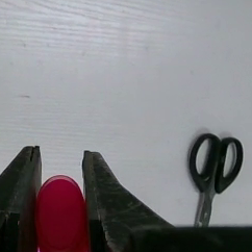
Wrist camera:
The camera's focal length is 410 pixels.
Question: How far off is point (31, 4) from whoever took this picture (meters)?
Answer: 0.339 m.

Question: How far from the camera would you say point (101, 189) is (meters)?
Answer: 0.103 m.

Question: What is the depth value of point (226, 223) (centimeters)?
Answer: 46.6 cm.

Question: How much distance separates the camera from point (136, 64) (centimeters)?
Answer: 39.2 cm.

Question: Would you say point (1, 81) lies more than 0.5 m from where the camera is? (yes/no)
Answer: No.

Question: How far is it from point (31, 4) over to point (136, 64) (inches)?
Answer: 4.5 in.

